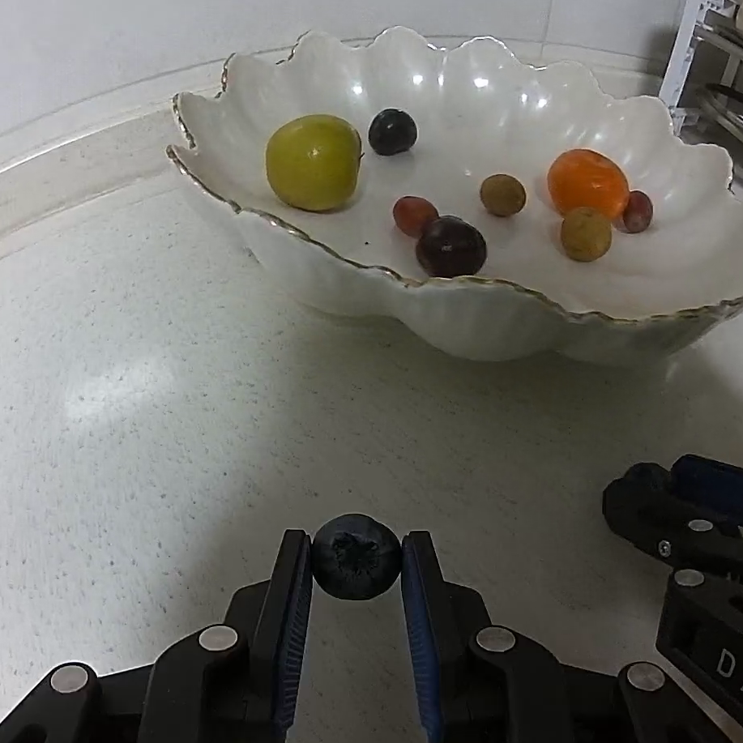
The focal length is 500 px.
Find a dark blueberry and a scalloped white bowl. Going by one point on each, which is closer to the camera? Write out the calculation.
Dark blueberry: at (354, 550), depth: about 11.4 cm
Scalloped white bowl: at (489, 112), depth: about 27.5 cm
Compare the depths: 11.4 < 27.5
Closer: dark blueberry
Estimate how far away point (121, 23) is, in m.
0.20
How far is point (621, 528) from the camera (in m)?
0.14
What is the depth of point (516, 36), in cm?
29.9
